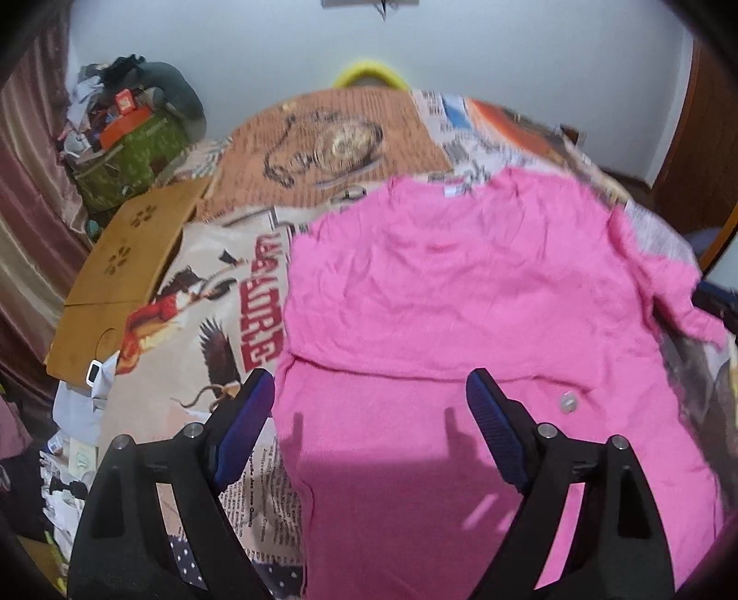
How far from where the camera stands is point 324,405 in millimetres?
166

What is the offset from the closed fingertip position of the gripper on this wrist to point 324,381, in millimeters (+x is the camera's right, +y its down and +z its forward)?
(-29, 19, 46)

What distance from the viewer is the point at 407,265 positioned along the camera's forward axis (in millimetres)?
217

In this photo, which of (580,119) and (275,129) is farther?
(580,119)

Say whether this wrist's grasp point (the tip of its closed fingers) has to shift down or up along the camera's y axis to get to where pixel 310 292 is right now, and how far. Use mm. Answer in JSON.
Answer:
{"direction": "up", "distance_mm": 39}

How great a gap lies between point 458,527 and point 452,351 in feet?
0.357

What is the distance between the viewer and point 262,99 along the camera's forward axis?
1.067 meters

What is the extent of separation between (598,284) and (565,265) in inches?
1.58

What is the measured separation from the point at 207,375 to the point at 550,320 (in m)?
0.268

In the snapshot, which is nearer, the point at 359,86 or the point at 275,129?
the point at 275,129

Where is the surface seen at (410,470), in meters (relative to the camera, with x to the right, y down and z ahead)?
(0.022, 0.093, 0.132)

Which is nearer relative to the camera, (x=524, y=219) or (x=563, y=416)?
(x=563, y=416)

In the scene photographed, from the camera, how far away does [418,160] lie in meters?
0.393

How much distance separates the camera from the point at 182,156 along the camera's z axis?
0.696 metres

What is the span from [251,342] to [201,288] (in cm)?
12.0

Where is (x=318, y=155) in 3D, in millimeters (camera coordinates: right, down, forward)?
(-93, -257, 460)

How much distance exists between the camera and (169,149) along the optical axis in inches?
39.10

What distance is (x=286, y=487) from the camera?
0.137 meters

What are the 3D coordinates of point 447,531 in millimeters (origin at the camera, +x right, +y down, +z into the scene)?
(39, 118, 104)

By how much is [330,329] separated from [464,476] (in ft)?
0.421

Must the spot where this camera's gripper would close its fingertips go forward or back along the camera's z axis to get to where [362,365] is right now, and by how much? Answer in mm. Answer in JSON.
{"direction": "forward", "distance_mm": 46}

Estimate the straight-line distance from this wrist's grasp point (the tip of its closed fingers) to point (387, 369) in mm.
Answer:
45

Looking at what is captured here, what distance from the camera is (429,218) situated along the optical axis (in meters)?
0.269

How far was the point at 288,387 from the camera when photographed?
0.175 meters

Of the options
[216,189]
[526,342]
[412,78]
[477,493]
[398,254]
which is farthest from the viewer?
[412,78]

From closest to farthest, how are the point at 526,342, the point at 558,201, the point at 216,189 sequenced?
1. the point at 526,342
2. the point at 558,201
3. the point at 216,189

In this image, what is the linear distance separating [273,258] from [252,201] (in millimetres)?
132
